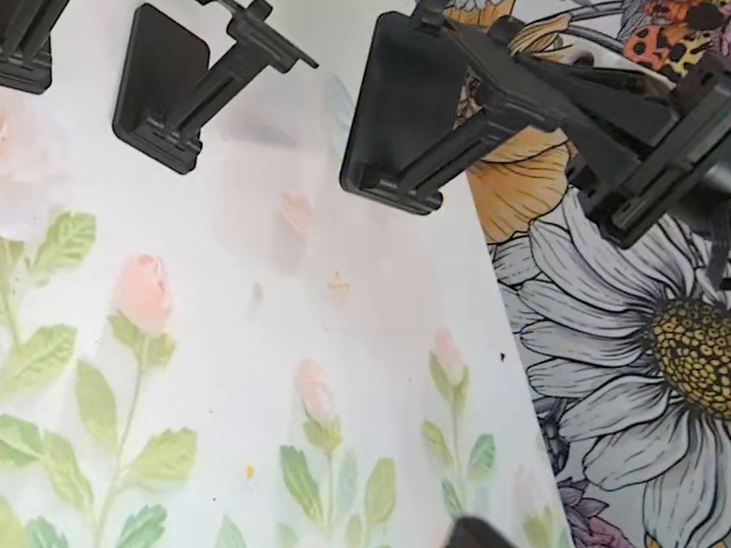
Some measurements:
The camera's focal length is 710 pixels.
Operator: From the camera, how far is the spot at pixel (186, 109)?
Options: 741 millimetres | 455 millimetres | 280 millimetres
Robot: 455 millimetres
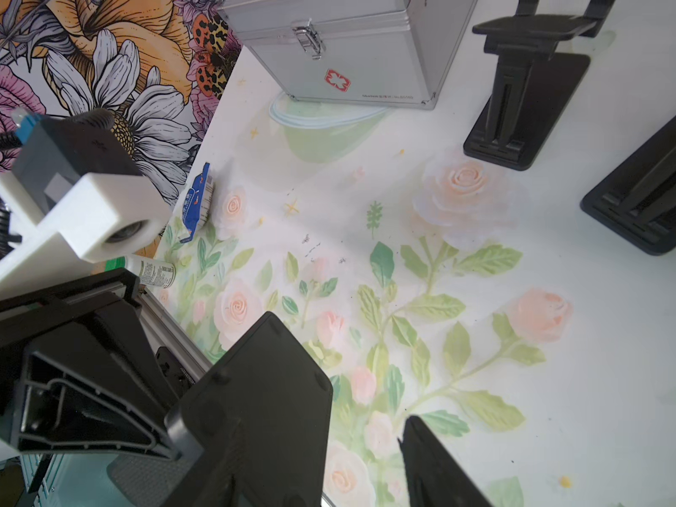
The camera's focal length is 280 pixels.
Operator: From the camera, how far is the spot at pixel (560, 268)?
Options: 274 millimetres | 1335 millimetres | 788 millimetres | 465 millimetres
Robot: 274 millimetres
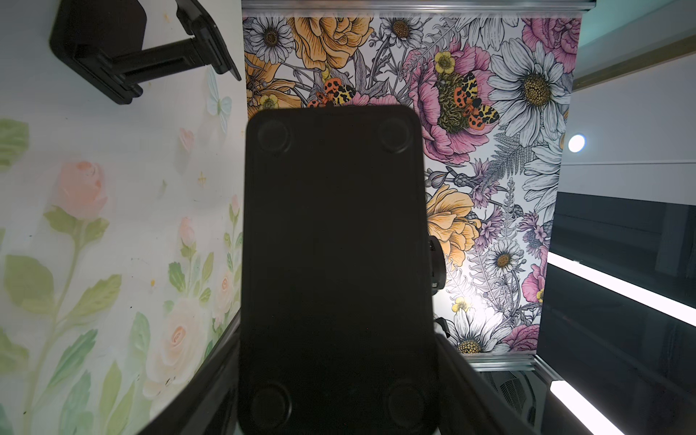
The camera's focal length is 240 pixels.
Operator: From the camera, how far is the spot at pixel (224, 417)?
Options: 49 millimetres | 19 millimetres | 30 millimetres | 78 millimetres
Robot: 78 millimetres
